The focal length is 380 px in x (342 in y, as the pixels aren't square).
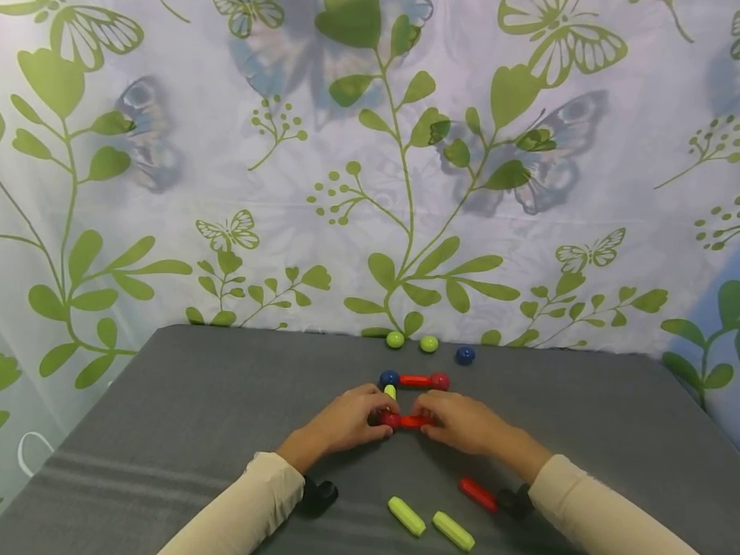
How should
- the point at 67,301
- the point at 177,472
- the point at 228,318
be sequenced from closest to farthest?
the point at 177,472 → the point at 67,301 → the point at 228,318

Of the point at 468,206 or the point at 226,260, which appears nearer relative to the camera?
the point at 468,206

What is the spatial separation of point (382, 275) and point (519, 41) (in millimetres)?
423

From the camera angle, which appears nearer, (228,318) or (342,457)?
(342,457)

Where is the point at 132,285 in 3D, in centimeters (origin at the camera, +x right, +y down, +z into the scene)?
(-43.7, 1.6, 69.6)

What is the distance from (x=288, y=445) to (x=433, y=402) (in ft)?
0.667

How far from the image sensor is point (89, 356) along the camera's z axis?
657 mm

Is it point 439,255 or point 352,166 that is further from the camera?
point 439,255

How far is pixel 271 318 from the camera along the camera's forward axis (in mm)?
769

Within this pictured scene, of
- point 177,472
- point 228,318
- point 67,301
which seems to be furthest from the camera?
point 228,318

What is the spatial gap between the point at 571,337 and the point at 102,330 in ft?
2.937

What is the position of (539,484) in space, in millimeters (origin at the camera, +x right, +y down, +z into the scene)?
(183, 248, 414)

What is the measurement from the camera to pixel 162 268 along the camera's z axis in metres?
0.711

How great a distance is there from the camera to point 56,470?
0.515 m

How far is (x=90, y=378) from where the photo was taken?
2.165 feet

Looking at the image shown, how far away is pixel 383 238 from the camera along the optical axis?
64.7cm

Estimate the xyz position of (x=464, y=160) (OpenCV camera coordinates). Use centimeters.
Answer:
(13.9, -19.0, 55.6)

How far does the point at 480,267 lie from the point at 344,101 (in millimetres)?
363

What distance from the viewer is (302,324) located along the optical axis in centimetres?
77.9

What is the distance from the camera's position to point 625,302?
2.326ft

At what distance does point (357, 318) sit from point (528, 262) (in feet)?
1.113

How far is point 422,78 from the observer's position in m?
0.492

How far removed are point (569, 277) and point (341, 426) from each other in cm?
47.3
